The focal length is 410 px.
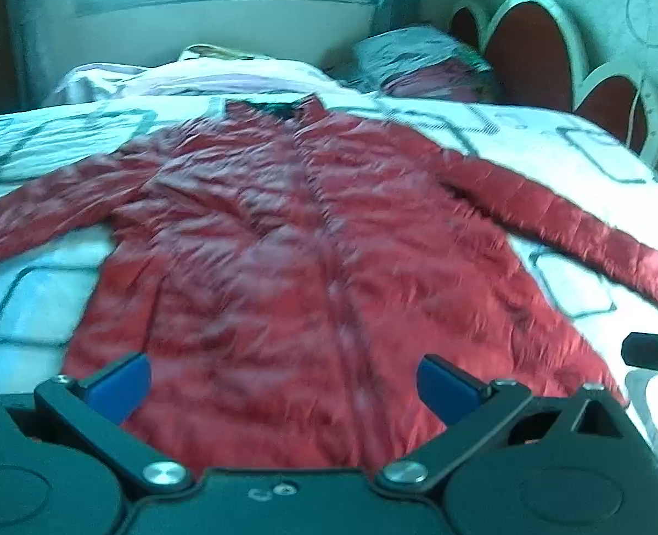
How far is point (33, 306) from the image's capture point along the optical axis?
30.4 cm

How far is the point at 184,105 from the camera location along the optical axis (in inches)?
27.52

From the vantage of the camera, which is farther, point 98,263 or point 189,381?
point 98,263

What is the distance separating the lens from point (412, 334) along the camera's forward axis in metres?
0.321

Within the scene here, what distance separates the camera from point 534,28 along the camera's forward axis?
4.224ft

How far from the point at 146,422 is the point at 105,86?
1.146 meters

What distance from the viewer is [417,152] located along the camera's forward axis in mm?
597

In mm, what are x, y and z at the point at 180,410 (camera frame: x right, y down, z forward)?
(-98, 98, 251)

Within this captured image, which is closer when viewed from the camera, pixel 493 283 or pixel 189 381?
pixel 189 381

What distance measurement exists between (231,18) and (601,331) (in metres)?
1.994

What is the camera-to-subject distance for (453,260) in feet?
1.337

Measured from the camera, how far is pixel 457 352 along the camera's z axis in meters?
0.313

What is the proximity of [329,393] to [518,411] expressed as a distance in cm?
20.1

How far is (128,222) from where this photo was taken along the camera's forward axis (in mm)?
401

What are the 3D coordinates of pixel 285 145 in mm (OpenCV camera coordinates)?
(-60, -173, 558)

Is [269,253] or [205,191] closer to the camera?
[269,253]

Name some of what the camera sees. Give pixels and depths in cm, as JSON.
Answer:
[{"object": "red quilted jacket", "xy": [295, 237], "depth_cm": 40.2}, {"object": "scalloped red headboard", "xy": [537, 40], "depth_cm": 129.4}]

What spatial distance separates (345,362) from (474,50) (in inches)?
71.01
